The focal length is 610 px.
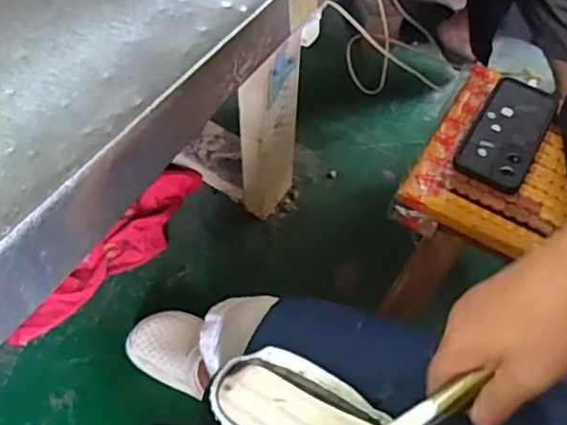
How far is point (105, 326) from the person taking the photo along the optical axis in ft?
3.499

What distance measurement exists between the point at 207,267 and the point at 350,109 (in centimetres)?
48.2

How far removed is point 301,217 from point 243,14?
757mm

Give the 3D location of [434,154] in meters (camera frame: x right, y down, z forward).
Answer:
(0.177, -0.068, 0.699)

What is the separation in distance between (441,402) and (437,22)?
1147mm

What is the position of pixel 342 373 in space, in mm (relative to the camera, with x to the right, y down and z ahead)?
(46, 123, 472)

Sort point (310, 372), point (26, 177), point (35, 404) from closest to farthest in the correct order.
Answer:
point (26, 177) → point (310, 372) → point (35, 404)

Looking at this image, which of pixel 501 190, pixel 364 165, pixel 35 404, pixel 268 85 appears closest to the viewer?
pixel 501 190

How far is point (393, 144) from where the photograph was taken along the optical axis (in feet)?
4.263

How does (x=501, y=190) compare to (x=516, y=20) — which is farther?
(x=516, y=20)

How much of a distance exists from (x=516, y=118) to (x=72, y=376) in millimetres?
792

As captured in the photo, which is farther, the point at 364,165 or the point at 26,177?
the point at 364,165

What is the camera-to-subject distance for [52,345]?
3.440ft

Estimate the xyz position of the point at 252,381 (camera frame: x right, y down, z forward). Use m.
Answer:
(-0.023, 0.128, 0.471)

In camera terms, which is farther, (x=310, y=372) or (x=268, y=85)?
(x=268, y=85)

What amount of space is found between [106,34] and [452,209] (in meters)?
0.404

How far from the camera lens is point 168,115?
0.421 metres

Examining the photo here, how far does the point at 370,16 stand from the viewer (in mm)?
1371

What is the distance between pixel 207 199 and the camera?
1.167 metres

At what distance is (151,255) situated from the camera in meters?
1.129

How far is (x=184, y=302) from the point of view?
3.650ft

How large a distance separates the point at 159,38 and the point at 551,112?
0.492 m

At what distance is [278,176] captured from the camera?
1066 millimetres
